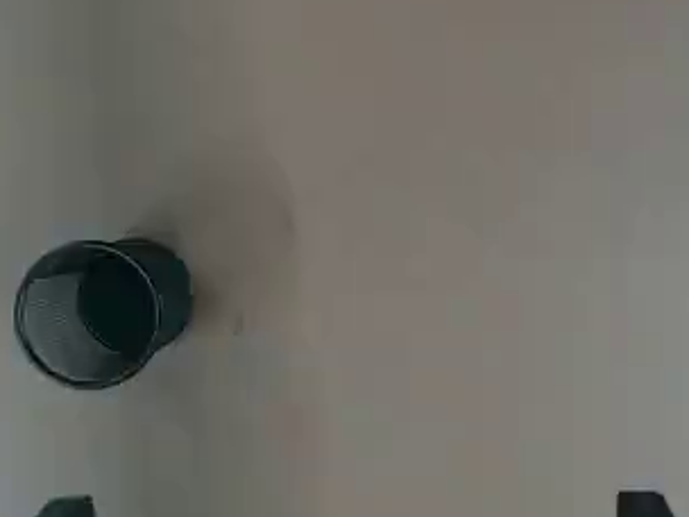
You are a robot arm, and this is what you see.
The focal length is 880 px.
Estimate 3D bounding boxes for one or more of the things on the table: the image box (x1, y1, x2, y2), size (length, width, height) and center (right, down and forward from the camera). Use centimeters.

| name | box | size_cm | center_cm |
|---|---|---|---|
| black mesh pen holder | [14, 238, 193, 390] | [9.9, 9.0, 8.2] | [-15.2, 2.7, 59.7] |

